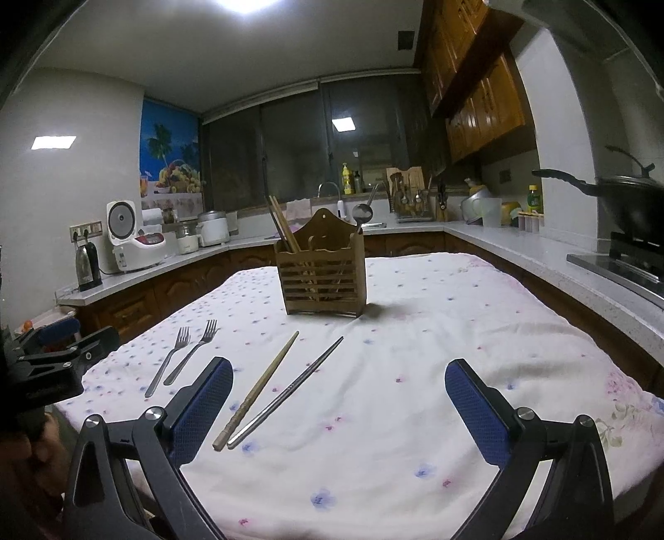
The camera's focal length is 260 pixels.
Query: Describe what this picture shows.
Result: A gripper is held over a kitchen table with a floral cloth, on which lie two forks, a pair of sticks and a slatted utensil holder, with counters and wooden cabinets behind.
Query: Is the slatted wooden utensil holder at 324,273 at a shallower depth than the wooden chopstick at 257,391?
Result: No.
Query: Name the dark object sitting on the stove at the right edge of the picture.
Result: a black pan with a lid
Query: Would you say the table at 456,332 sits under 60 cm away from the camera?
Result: Yes.
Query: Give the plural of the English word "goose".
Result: geese
